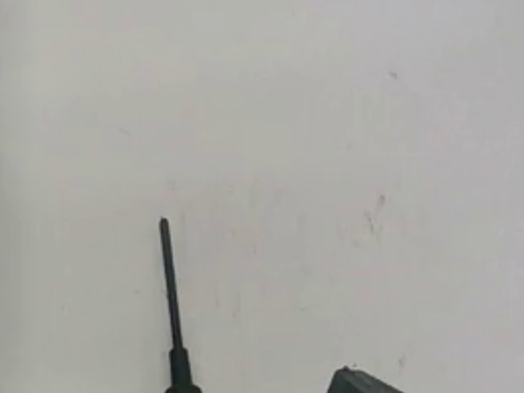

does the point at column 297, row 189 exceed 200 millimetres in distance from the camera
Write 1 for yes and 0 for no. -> 1
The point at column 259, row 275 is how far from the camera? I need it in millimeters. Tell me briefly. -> Around 405 millimetres.
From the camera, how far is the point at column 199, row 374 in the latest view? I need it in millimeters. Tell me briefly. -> Estimated at 383 millimetres.
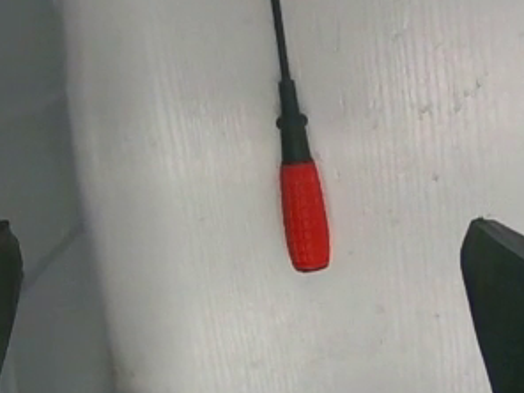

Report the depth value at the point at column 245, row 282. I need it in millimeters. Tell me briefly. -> Somewhere near 418 millimetres.
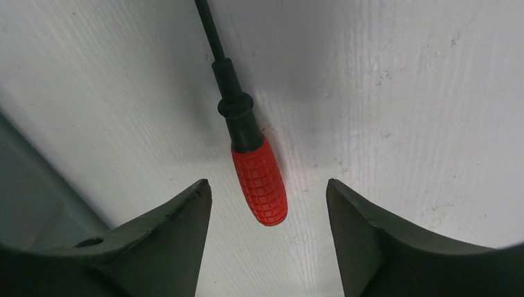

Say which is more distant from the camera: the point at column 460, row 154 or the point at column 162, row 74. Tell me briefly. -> I'd go with the point at column 460, row 154.
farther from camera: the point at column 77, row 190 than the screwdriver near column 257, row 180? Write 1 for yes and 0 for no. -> 1
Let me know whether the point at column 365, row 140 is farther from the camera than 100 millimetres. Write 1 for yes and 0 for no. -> 1
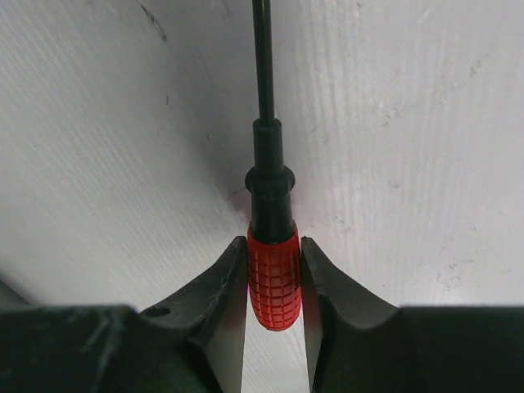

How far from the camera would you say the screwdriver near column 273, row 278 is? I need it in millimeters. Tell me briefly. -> I'd estimate 131 millimetres.
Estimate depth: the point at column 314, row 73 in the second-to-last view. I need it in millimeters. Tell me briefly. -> Maybe 134 millimetres.
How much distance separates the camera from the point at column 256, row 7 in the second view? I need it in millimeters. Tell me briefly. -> The depth is 382 millimetres.
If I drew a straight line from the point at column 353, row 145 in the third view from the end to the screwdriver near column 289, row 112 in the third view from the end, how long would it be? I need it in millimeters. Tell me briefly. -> I get 38 millimetres.
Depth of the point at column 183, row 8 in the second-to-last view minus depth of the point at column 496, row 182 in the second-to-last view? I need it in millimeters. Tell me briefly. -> Something like -59 millimetres.
